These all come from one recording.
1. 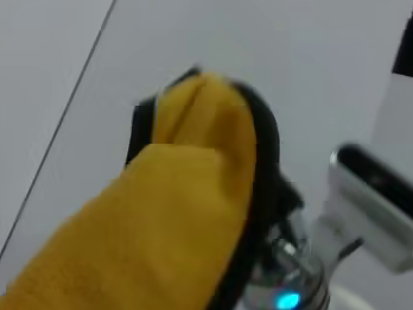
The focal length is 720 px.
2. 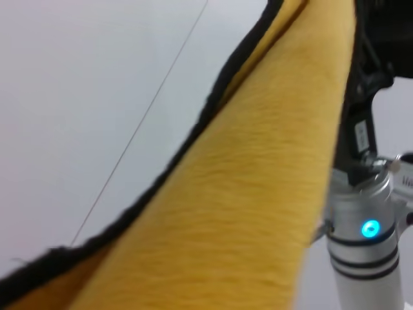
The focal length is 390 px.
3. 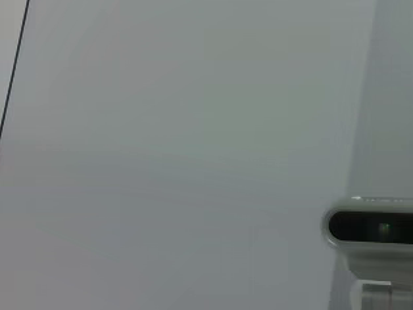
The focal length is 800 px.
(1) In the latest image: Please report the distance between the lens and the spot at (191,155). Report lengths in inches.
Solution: Approximately 31.3 in.
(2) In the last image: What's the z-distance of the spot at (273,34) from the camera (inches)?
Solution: I'd say 31.8 in.
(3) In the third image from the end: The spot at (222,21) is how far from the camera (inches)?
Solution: I'd estimate 36.4 in.
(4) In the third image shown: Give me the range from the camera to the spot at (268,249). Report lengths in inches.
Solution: Close to 30.7 in.
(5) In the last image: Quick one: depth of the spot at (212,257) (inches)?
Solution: About 30.7 in.
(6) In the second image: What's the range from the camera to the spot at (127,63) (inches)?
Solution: 19.1 in or so.
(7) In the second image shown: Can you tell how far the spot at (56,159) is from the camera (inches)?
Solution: 16.9 in, roughly.
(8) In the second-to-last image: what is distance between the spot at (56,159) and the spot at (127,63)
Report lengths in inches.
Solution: About 5.8 in.
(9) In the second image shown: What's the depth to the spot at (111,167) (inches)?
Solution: 19.7 in from the camera.
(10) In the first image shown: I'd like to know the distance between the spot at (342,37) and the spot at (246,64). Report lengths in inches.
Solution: They're about 5.0 in apart.
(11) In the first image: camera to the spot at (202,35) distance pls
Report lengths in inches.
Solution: Maybe 36.0 in.
